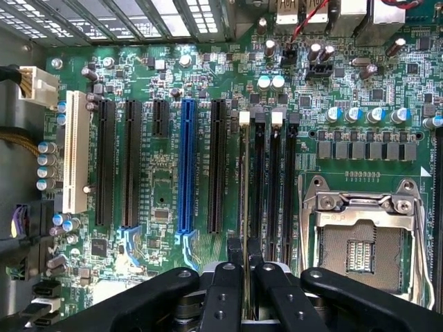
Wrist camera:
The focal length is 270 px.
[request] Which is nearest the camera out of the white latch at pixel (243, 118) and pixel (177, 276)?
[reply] Pixel (177, 276)
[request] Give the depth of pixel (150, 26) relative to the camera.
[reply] 0.18 m
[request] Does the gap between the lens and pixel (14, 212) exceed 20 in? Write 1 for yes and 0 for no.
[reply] 0
